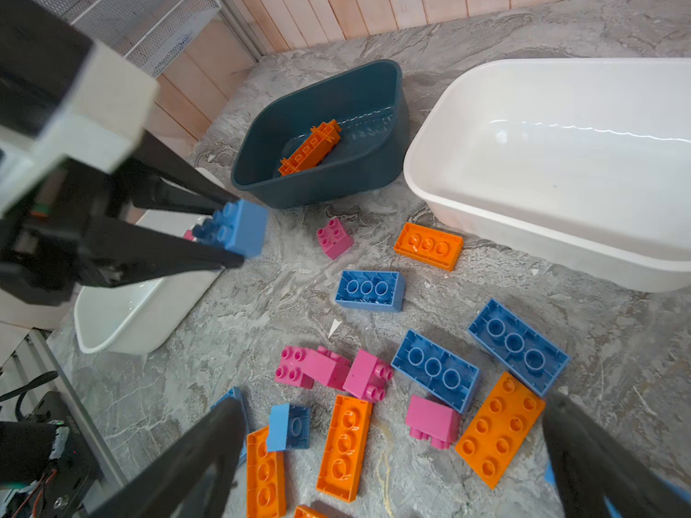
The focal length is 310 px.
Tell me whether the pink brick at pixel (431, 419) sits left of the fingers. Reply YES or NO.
NO
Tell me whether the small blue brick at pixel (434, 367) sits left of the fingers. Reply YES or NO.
NO
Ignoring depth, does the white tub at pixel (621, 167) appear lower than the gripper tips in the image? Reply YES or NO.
NO
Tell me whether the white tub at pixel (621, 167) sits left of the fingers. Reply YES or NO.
NO
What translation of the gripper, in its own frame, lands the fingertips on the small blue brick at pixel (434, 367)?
0.037 m to the right, 0.108 m down, 0.112 m forward
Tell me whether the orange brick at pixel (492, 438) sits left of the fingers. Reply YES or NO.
NO
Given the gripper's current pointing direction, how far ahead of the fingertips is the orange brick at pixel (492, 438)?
~0.068 m
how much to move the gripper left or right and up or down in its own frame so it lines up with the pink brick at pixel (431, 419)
0.031 m to the right, 0.114 m down
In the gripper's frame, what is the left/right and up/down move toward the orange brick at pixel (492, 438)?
0.072 m to the right, 0.124 m down
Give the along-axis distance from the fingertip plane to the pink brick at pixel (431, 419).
~0.075 m
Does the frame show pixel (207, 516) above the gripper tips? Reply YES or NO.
NO
